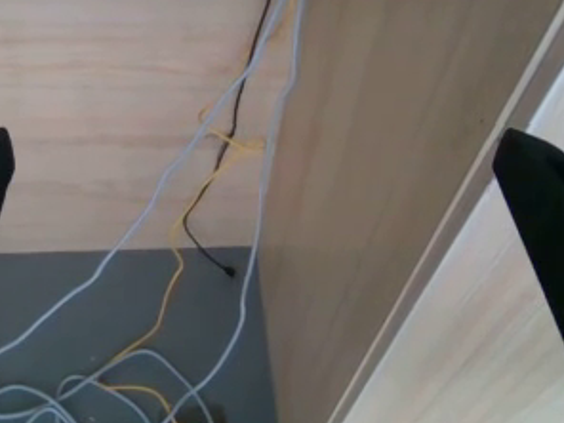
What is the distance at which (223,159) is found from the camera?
1.048 m

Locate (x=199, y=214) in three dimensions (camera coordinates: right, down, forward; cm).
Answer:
(-15.9, 0.7, 115.6)

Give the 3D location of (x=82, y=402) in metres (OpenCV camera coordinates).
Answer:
(-0.340, 0.325, 1.046)

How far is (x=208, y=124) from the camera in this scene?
0.982 m

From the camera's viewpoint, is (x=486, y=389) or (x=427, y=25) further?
(x=486, y=389)

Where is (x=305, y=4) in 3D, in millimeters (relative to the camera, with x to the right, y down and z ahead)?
(28, -268, 810)

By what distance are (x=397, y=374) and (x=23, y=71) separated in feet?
2.107

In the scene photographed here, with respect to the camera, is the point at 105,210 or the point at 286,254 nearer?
the point at 286,254

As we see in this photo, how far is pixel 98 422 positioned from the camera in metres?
1.036

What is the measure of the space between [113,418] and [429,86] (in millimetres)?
810

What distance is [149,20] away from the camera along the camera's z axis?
2.707 feet

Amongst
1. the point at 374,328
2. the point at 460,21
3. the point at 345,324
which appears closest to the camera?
the point at 460,21

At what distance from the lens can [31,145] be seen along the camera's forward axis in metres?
0.977

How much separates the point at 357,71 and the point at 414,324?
0.257 m

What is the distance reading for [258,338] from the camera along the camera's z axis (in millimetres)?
1156

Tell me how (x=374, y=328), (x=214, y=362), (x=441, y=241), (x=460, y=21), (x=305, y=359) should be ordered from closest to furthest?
(x=460, y=21) → (x=441, y=241) → (x=374, y=328) → (x=305, y=359) → (x=214, y=362)

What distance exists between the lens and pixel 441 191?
1.586 ft

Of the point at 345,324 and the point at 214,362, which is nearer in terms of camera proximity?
the point at 345,324

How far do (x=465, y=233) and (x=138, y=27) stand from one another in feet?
1.833

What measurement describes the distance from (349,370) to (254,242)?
0.554m

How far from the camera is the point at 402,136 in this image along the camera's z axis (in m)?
0.544

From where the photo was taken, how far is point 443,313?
0.554 m

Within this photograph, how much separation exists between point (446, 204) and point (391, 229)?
105 mm
